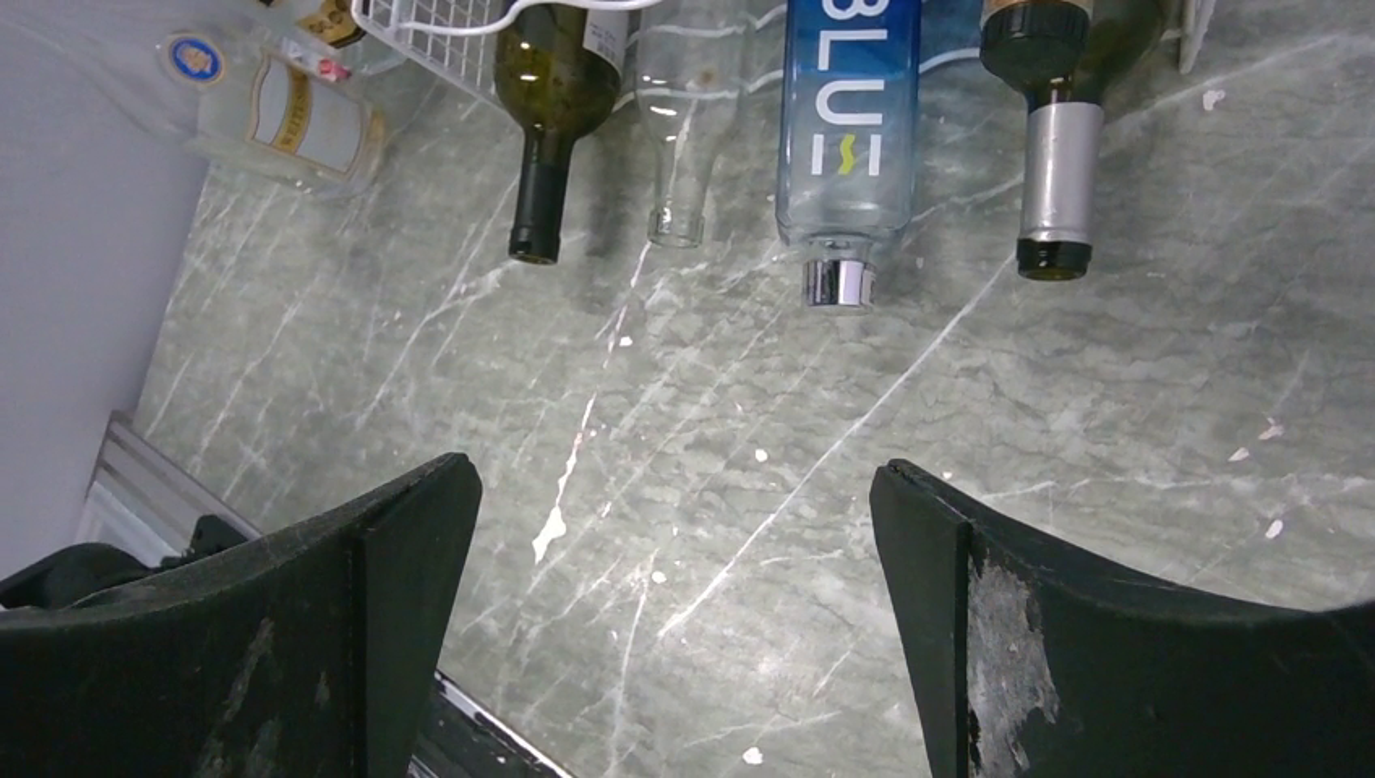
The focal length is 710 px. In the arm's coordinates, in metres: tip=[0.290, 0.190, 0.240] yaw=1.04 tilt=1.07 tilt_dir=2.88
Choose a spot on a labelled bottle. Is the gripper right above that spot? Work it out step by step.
Labelled bottle: at (852, 57)
Where the gripper would land: (892, 481)
Offset right in the image ≈ 0.005 m (measured in the arm's xy plane; from this camera angle, the point appears left of the landing spot)
Offset up in the image ≈ 0.185 m
Image right, in the arm's axes = (cos(yaw), sin(yaw)) = (cos(1.04), sin(1.04)) = (0.506, 0.862)
Image up, in the arm's axes = (-sin(yaw), cos(yaw)) = (-0.862, 0.506)
Move = offset right × image right + offset up × image up = 0.005 × (0.506, 0.862) + 0.185 × (-0.862, 0.506) = (-0.157, 0.098) m
Target = tip + move = (0.290, 0.190) + (-0.157, 0.098) = (0.133, 0.288) m
Distance to move = √((-0.157)² + 0.098²) = 0.185 m
Lined up (within 0.02 m)? 0.185 ≥ 0.02, so no
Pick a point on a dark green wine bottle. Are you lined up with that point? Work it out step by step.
Dark green wine bottle: at (560, 49)
Where the gripper would land: (892, 481)
Offset right in the image ≈ -0.158 m
Offset up in the image ≈ 0.238 m
Image right, in the arm's axes = (cos(yaw), sin(yaw)) = (cos(1.04), sin(1.04)) = (0.506, 0.862)
Image up, in the arm's axes = (-sin(yaw), cos(yaw)) = (-0.862, 0.506)
Move = offset right × image right + offset up × image up = -0.158 × (0.506, 0.862) + 0.238 × (-0.862, 0.506) = (-0.285, -0.016) m
Target = tip + move = (0.290, 0.190) + (-0.285, -0.016) = (0.005, 0.174) m
Distance to move = √((-0.285)² + (-0.016)²) = 0.285 m
Lined up (within 0.02 m)? 0.285 ≥ 0.02, so no
